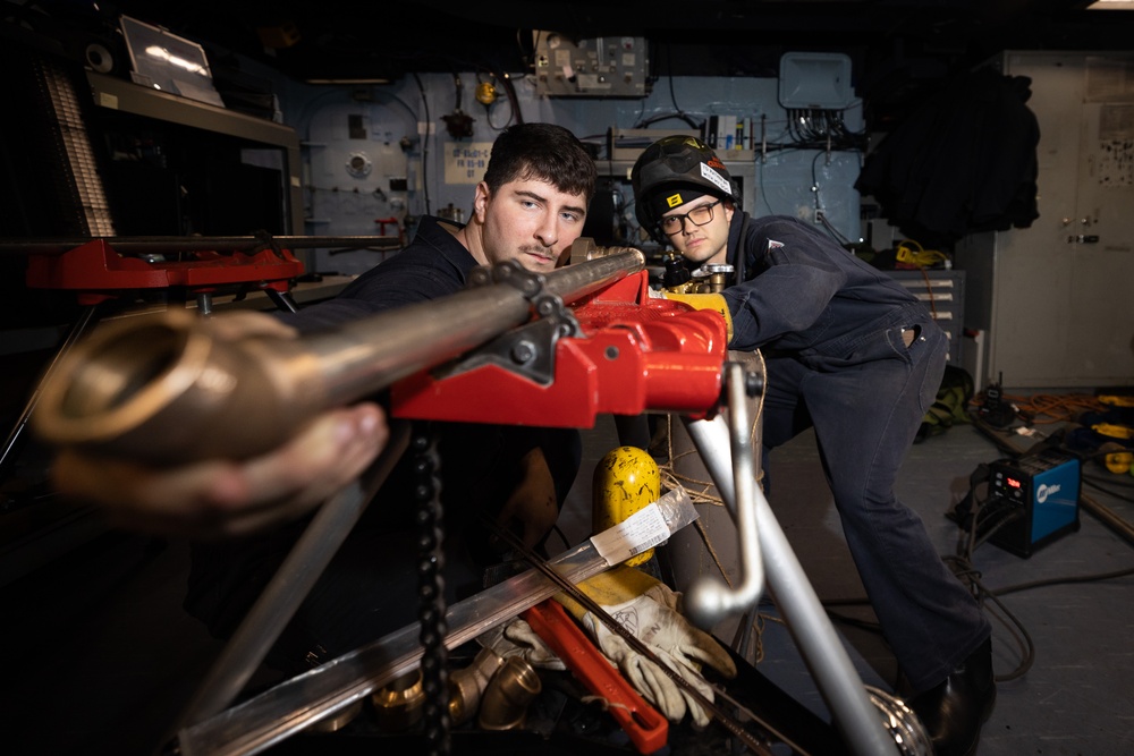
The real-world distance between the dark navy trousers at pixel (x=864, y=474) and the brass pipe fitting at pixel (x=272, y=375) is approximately 1.3 m.
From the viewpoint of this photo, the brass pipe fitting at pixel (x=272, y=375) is 0.5 m away.
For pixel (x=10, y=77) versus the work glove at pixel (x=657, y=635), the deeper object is pixel (x=10, y=77).
